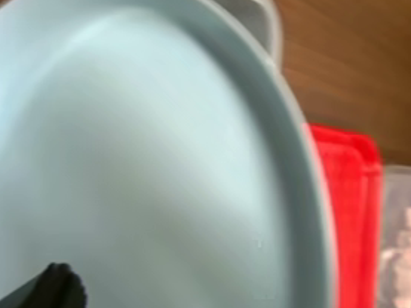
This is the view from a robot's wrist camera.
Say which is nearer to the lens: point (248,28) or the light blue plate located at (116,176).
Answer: the light blue plate located at (116,176)
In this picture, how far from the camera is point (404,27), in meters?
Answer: about 0.588 m
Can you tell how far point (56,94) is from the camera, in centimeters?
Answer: about 18.1 cm
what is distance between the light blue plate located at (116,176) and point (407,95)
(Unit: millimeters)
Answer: about 534 mm
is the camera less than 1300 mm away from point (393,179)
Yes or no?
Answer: yes
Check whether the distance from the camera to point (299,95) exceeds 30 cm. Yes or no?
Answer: yes
